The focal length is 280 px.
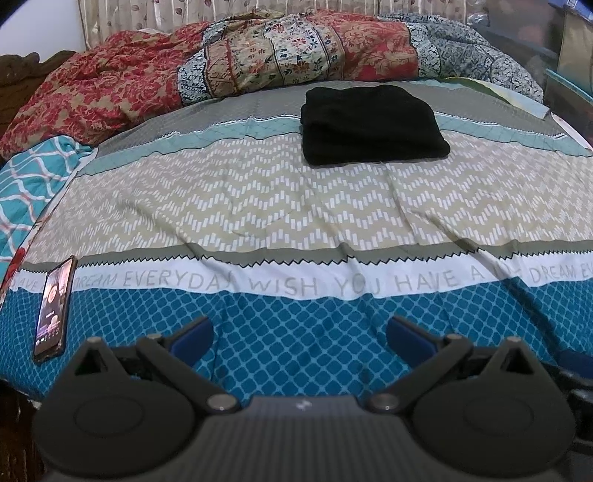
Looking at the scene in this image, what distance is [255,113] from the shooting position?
1.747ft

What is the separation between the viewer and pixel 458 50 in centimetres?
55.7

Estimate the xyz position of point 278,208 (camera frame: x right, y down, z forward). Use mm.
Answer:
(-31, -58, 328)

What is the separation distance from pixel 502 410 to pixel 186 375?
8.6cm

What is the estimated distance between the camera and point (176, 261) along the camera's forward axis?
280mm

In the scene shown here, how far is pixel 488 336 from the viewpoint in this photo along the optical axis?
0.623 ft

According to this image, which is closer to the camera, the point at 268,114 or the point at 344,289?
the point at 344,289

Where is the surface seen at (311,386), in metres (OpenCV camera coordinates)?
(0.006, 0.096, 0.189)

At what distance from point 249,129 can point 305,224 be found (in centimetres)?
28.9

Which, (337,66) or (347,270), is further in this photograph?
(337,66)

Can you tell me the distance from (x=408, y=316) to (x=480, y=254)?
4.30 inches

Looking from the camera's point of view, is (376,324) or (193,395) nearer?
(193,395)

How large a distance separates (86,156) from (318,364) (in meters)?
0.803

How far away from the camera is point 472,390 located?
2.23 inches

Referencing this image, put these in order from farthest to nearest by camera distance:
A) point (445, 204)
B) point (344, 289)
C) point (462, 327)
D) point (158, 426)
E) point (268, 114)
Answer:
point (268, 114)
point (445, 204)
point (344, 289)
point (462, 327)
point (158, 426)

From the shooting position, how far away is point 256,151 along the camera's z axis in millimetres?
423

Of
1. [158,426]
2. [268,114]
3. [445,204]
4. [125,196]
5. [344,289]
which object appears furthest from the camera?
[268,114]

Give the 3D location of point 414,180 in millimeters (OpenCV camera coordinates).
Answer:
(143, -99, 329)

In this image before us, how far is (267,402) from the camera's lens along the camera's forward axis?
0.197 feet

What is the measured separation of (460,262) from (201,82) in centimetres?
71.3

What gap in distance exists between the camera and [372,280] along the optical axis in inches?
9.62

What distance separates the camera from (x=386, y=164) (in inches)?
13.97
